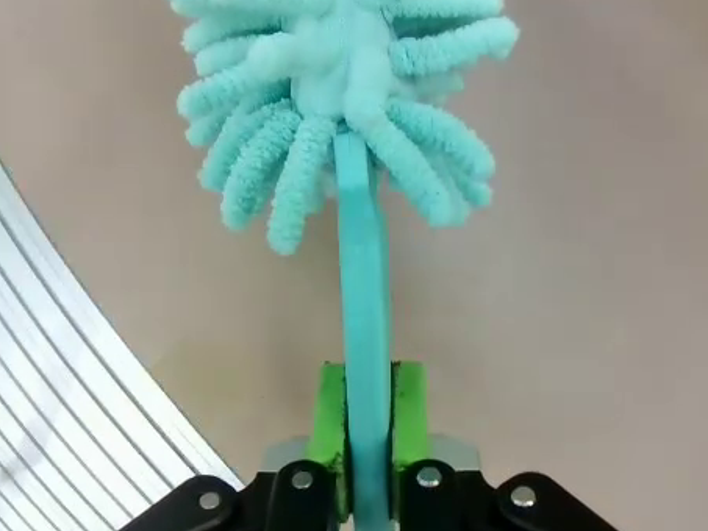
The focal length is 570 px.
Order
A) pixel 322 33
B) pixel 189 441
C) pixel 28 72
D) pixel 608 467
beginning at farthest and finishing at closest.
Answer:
pixel 189 441 → pixel 608 467 → pixel 28 72 → pixel 322 33

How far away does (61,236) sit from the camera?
0.270 meters

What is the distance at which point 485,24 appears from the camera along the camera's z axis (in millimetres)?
106

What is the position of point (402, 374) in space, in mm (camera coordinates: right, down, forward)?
(11, 26, 131)

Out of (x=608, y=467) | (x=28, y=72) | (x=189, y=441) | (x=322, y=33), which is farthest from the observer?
(x=189, y=441)

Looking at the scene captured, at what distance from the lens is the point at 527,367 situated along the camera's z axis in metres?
0.289

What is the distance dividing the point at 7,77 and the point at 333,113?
246mm

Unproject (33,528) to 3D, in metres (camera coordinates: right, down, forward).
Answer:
(-0.324, 0.267, 0.464)

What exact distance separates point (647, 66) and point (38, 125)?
32.4 cm

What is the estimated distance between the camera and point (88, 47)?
252mm

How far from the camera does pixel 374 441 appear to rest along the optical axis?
0.384ft

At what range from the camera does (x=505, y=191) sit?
271 mm

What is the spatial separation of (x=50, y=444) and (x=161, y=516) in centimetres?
44.4

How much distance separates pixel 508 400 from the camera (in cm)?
29.3

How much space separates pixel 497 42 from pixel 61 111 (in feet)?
0.783

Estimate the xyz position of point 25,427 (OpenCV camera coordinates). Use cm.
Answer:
(-30.0, 14.9, 44.2)

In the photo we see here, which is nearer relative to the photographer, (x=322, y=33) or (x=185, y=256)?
(x=322, y=33)

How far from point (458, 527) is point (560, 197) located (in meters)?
0.220

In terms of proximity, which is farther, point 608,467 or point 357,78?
point 608,467

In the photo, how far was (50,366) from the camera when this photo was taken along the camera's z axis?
43.2cm

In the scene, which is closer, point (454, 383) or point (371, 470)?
point (371, 470)

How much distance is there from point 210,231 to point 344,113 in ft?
0.590

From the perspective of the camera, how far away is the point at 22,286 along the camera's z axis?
41.9 centimetres
